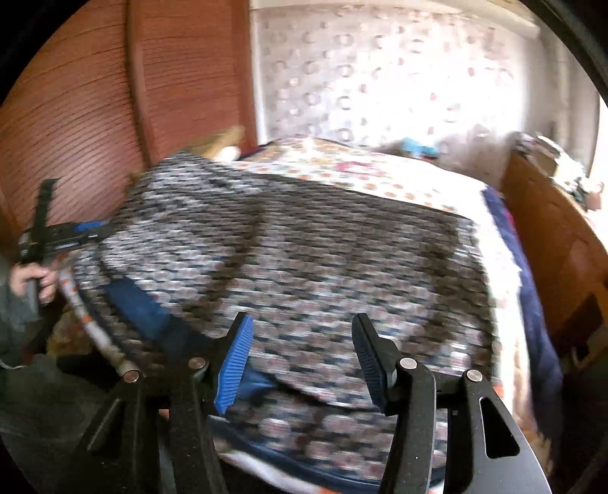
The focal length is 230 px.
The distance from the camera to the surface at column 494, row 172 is 1400 mm.
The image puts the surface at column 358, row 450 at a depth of 173 mm.
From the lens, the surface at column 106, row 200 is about 652 mm away.
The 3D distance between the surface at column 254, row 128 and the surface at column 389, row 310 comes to 1425 mm.
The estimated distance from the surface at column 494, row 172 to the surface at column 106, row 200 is 2522 mm.
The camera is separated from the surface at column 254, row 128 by 1312 mm.
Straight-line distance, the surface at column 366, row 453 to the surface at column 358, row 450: 9 mm.
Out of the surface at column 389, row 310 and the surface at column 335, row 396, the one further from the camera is the surface at column 389, row 310.
